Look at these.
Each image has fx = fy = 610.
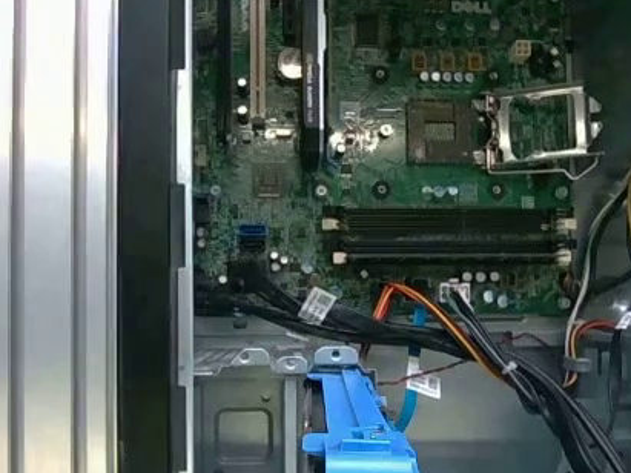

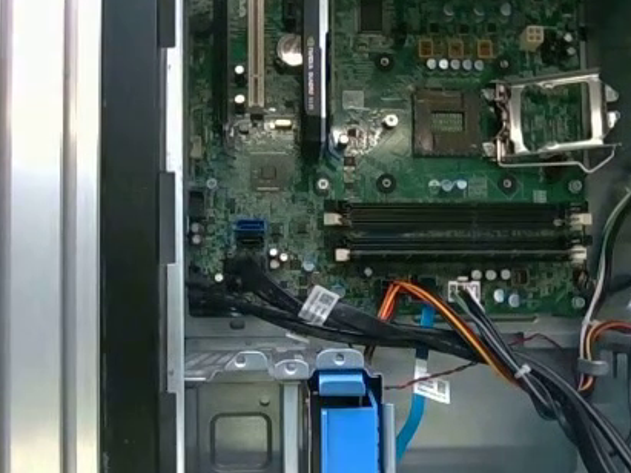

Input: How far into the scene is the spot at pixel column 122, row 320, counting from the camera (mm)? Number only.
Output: 201
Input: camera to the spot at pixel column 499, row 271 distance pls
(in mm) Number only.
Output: 367
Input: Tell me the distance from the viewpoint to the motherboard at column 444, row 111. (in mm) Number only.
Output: 379
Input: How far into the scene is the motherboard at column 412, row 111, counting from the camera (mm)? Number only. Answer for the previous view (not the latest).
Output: 399
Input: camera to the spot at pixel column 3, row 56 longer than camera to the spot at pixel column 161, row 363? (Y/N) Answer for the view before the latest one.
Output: Y
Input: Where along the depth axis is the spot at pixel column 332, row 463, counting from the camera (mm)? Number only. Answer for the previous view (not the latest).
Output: 119
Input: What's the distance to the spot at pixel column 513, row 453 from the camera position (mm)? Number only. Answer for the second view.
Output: 375
